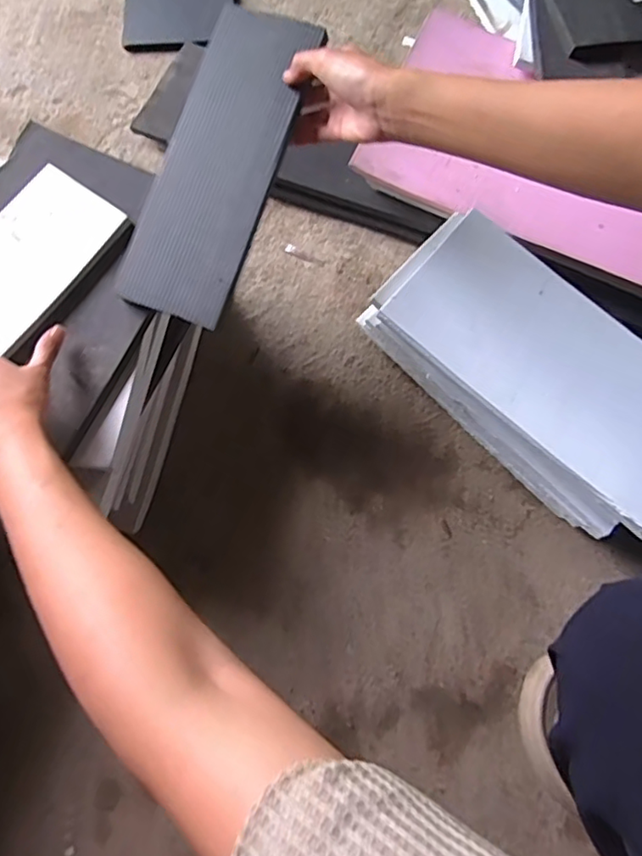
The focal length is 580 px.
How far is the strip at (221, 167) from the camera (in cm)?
47.9
